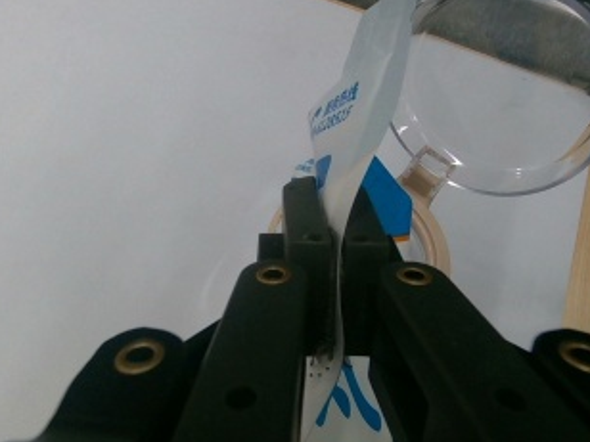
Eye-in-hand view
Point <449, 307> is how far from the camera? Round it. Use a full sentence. The distance from the camera to point <449, 307> comes out to 7 centimetres.
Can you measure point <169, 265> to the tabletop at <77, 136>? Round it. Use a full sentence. Point <169, 265> and the tabletop at <77, 136> are 12 centimetres apart.
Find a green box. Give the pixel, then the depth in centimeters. I'd need a view that shows the green box, and this one doesn't.
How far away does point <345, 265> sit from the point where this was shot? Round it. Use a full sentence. Point <345, 265> has a depth from the camera of 9 centimetres.
